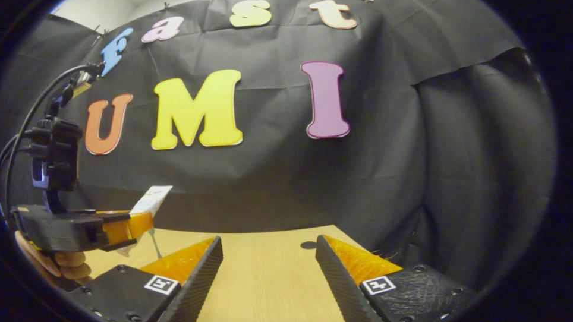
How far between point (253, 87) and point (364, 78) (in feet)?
1.334

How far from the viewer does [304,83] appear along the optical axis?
0.591 meters

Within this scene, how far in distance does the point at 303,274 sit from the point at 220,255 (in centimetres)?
32.3

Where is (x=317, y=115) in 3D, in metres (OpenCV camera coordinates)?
(0.102, -0.165, 0.590)

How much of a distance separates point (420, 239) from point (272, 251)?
0.607m

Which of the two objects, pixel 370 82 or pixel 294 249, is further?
pixel 370 82

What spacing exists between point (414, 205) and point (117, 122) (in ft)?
4.111

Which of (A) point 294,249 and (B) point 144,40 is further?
(B) point 144,40

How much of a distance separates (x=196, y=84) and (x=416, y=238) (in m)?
1.121

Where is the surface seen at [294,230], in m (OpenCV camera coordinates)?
(0.031, 0.277, 0.626)

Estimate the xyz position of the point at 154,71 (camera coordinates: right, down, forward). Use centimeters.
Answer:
(-55.5, -43.2, 57.4)

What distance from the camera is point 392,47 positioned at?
1.860 ft

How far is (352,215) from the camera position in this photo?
2.120ft

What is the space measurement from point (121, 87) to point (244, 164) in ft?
2.273

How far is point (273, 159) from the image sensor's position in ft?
1.965

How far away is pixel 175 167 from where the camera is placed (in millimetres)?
570

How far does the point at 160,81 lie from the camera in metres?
0.579

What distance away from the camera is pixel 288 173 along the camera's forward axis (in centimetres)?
61.0

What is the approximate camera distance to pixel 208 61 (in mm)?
601

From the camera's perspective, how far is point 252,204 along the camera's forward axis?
608 mm
